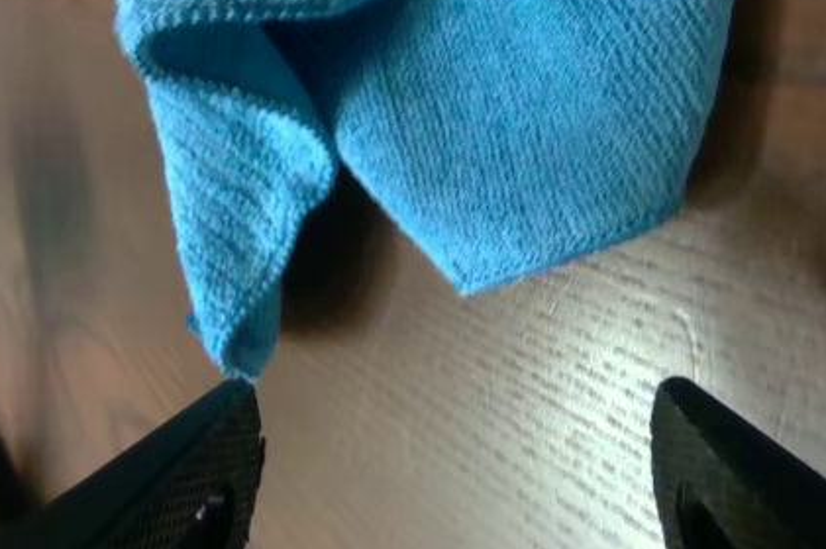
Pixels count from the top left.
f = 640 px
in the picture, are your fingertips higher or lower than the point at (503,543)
higher
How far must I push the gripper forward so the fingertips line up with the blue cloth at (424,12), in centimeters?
7.8 cm
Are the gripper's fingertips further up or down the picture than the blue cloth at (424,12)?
down
